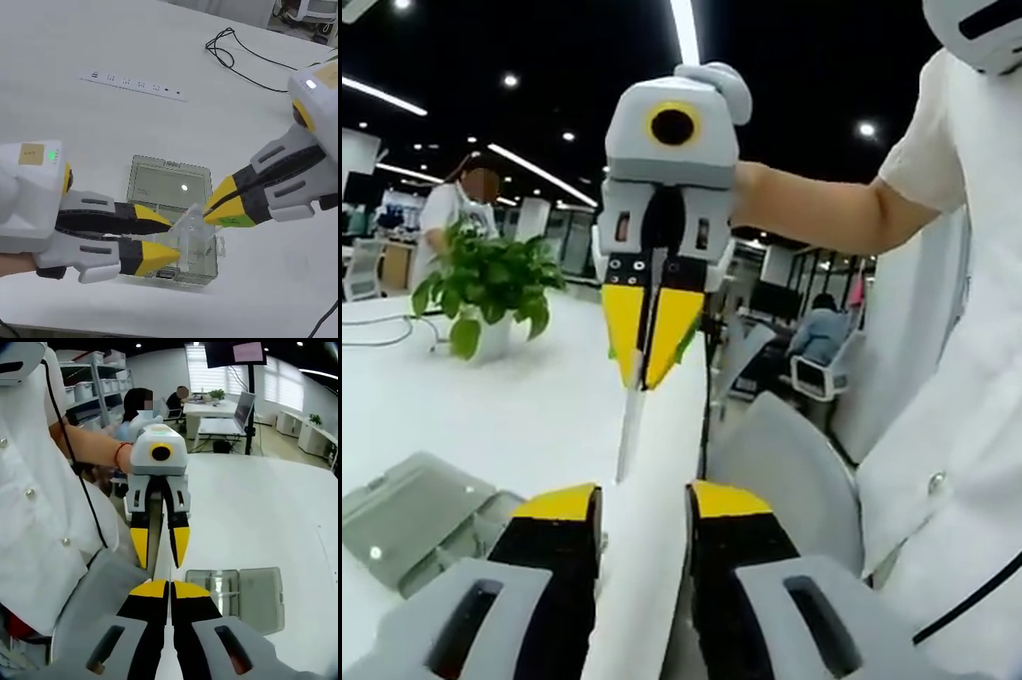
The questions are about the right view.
[request] how far is it the potted plant at x=487, y=282 to point x=702, y=206
Answer in a sentence.
[reply] I get 56.9 centimetres.
[request] how far is it point x=626, y=293 to point x=848, y=409
Answer in a sentence.
[reply] I get 265.0 centimetres.
[request] how far is it point x=759, y=313 to point x=616, y=496
Answer in a sentence.
[reply] I get 317.2 centimetres.
[request] how far is it point x=856, y=400 to point x=697, y=506
Answer in a sentence.
[reply] I get 260.6 centimetres.
[request] Is point x=697, y=506 farther from the camera than point x=856, y=400, or is it the other way around? Answer in a sentence.
[reply] Point x=856, y=400 is the farther one.
[request] how about the potted plant at x=487, y=282, is it farther than 99 centimetres from the camera
[reply] no
[request] which is nearer, point x=702, y=206 or point x=759, y=313
Answer in a sentence.
[reply] I'd say point x=702, y=206.
